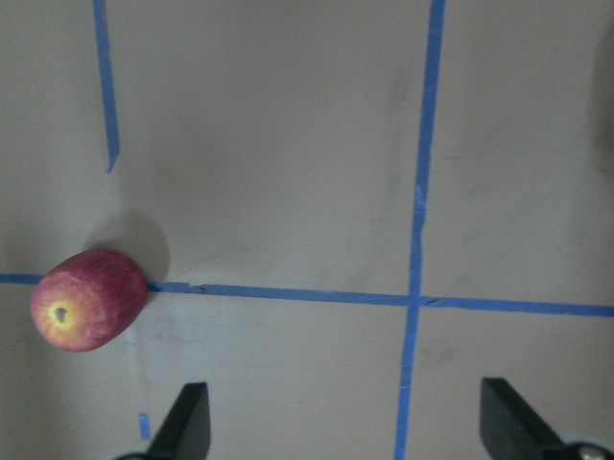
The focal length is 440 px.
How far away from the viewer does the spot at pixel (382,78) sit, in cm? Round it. about 32 cm
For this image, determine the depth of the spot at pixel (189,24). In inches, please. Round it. about 13 in
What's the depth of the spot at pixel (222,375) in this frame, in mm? about 406 mm
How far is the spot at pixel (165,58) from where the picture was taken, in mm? about 327 mm
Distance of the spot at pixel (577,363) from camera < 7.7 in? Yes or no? no
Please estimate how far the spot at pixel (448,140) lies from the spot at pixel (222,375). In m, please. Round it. about 0.28 m
